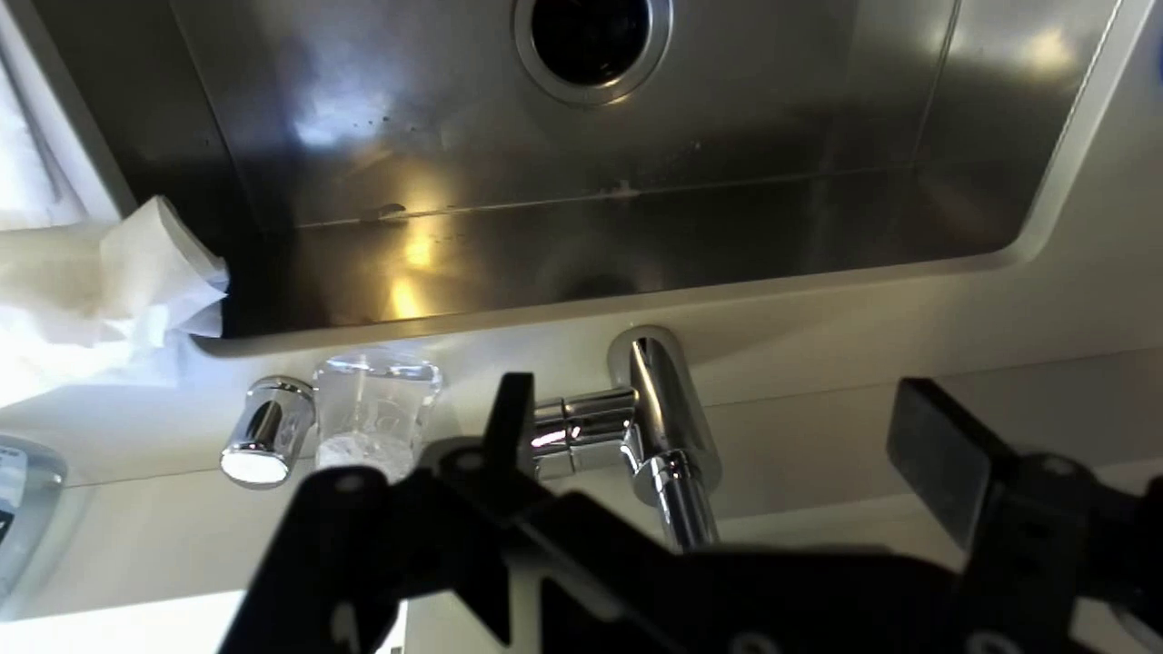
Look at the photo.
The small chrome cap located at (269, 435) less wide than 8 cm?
Yes.
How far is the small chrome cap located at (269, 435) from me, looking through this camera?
Approximately 40.8 cm.
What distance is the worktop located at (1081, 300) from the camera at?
Approximately 49.5 cm.
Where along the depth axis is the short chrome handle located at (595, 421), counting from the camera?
Approximately 39.7 cm.
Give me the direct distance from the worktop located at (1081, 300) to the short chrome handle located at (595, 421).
Approximately 38.2 cm.
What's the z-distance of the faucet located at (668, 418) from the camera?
Approximately 39.3 cm.
